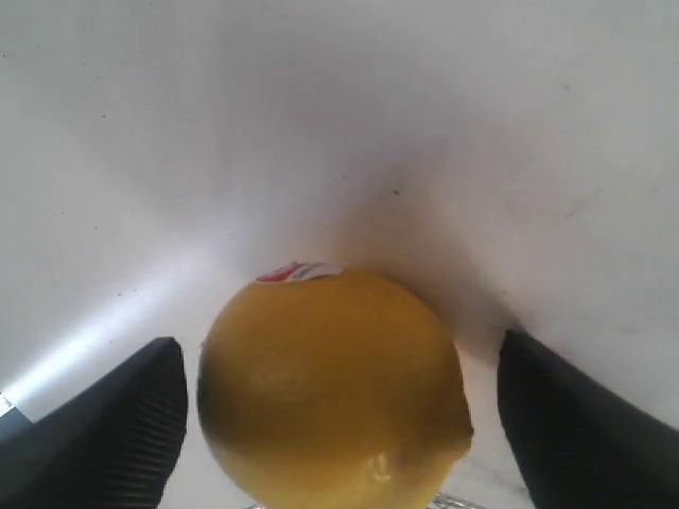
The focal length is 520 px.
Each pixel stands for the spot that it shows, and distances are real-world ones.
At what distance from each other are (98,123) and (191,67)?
5.9cm

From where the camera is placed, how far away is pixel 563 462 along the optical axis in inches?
3.56

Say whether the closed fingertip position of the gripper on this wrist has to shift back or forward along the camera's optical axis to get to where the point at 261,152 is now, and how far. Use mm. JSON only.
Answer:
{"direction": "forward", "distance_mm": 27}

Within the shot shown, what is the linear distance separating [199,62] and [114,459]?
99 millimetres

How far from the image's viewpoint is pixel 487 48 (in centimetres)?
9.6

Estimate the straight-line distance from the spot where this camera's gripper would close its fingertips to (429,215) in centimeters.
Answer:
4.1

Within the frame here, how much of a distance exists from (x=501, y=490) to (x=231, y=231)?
115 millimetres

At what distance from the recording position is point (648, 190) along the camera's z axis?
0.304 feet

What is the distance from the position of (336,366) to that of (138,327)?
0.600ft

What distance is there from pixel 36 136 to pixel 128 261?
6.2 cm

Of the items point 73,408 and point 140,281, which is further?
point 140,281

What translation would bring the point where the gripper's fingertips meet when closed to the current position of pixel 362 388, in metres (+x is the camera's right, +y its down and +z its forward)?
(0.003, -0.002, -0.019)

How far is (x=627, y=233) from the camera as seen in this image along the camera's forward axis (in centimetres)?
9.9

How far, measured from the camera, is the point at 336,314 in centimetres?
10.7

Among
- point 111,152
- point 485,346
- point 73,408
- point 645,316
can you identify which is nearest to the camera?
point 73,408

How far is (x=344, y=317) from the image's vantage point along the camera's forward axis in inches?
4.20

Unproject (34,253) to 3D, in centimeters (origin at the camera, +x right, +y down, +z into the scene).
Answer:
(-15.1, 1.2, 26.3)

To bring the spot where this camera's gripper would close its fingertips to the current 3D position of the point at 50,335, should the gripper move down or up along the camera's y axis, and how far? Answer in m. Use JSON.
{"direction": "down", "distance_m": 0.031}

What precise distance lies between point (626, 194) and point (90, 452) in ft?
0.32

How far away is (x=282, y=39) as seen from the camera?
12.1 centimetres

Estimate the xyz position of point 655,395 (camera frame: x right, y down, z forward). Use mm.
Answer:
(69, 36, 114)

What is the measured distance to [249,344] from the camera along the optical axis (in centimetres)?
10.7

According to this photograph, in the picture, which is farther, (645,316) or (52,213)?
(52,213)

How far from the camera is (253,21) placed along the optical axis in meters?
0.12

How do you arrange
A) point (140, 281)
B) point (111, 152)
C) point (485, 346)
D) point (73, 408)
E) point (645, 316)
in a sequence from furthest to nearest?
point (140, 281)
point (111, 152)
point (485, 346)
point (645, 316)
point (73, 408)

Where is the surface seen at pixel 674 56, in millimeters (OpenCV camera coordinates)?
(51, -26, 80)

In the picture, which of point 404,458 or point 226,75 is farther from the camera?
point 226,75
